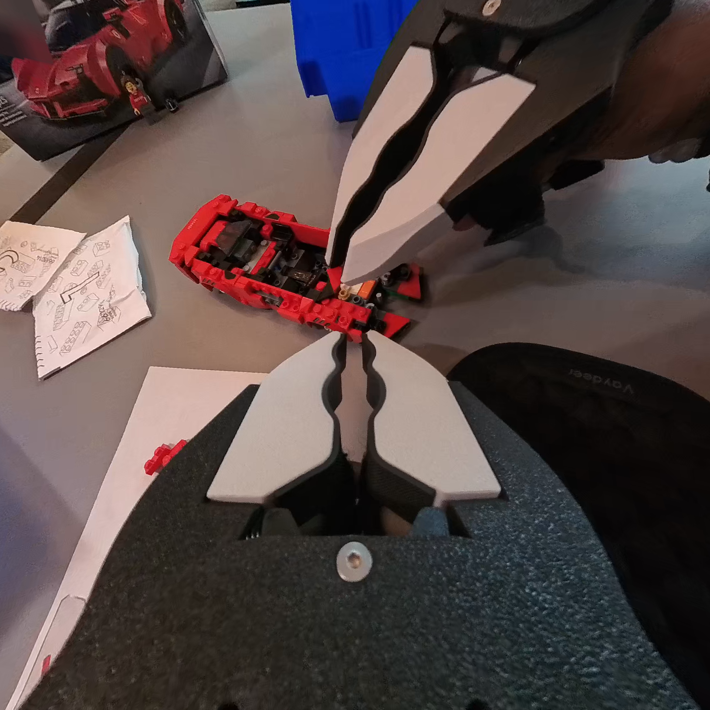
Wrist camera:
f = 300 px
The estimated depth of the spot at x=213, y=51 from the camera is 34.0 cm.
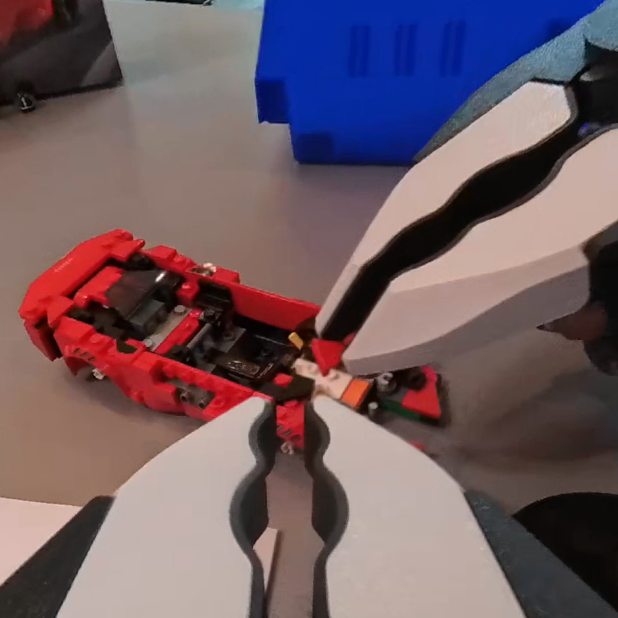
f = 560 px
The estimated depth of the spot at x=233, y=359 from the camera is 23.4 cm.
